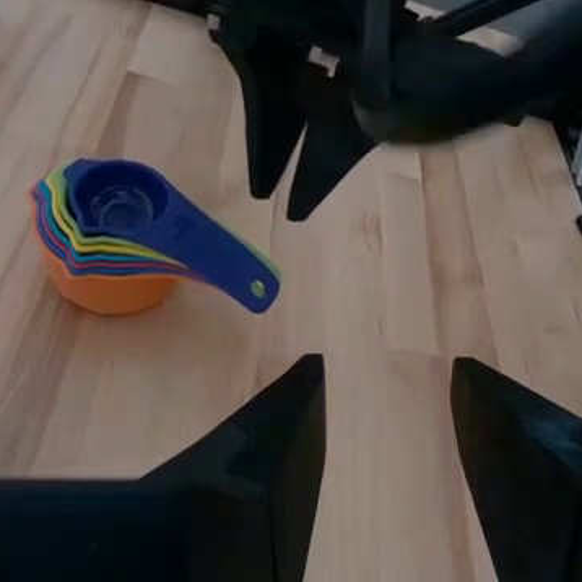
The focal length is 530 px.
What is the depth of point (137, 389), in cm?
31.1
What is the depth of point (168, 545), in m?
0.04
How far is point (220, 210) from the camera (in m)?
0.41
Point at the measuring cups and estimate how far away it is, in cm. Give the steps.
Location: (112, 241)
Edge pixels: (38, 238), (235, 235)
Size in pixels = sqrt((235 - 38)**2 + (238 - 235)**2) = 197 px
Physical size ~ 10.5 cm
Depth = focal length * physical size / size in pixels = 530 * 10.5 / 197 = 28.2 cm
